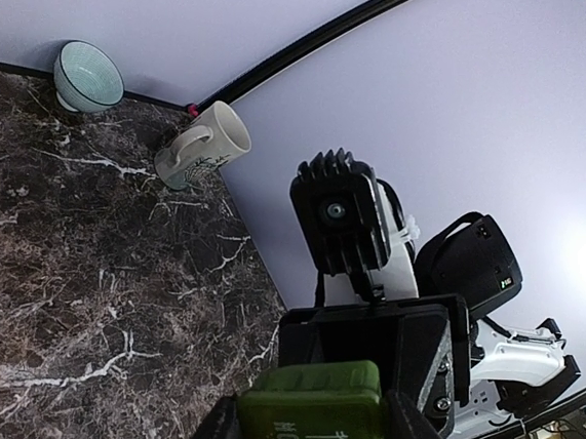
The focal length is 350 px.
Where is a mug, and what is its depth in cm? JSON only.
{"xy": [216, 138], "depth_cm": 47.2}
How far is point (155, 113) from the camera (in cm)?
58.0
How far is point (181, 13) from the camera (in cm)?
44.6
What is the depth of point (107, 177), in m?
0.41
